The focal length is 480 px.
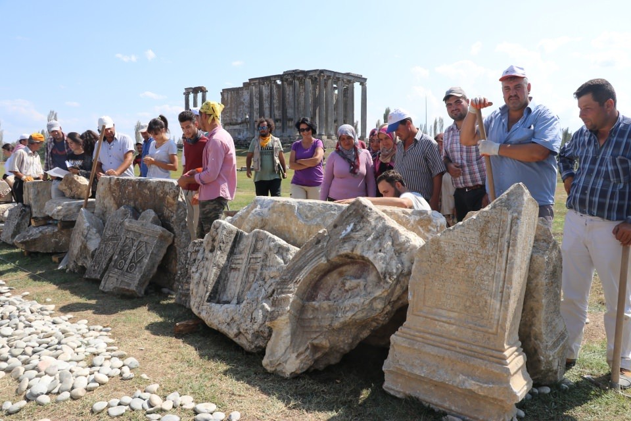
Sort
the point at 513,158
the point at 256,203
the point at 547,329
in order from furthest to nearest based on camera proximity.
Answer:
the point at 256,203 → the point at 513,158 → the point at 547,329

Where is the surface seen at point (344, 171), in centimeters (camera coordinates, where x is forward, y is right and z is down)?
(527, 32, -43)

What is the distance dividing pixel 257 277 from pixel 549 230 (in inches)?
84.4

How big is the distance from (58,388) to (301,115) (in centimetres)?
3645

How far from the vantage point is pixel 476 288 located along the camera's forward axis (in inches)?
107

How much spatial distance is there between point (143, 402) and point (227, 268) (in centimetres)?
144

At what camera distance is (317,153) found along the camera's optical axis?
616 centimetres

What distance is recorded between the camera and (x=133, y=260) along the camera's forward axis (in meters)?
5.23

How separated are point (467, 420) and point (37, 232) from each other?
21.4 feet

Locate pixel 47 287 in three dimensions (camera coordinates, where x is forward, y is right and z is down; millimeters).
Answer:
(5574, -3122, 893)

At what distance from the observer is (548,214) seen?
140 inches

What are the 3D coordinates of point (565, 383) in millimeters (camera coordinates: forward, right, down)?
(3129, 1636, 1133)

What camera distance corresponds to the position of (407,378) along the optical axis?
2902mm

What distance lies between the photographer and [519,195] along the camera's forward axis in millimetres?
2666

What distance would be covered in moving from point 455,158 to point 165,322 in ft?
10.2

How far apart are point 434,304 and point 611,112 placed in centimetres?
172

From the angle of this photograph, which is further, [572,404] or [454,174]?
[454,174]

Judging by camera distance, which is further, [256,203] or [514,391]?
[256,203]

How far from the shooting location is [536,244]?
9.93 ft

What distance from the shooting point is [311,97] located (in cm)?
3803

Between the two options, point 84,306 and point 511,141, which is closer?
point 511,141

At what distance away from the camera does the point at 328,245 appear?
10.9 feet

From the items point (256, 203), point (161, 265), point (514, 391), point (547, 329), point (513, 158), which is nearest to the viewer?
point (514, 391)
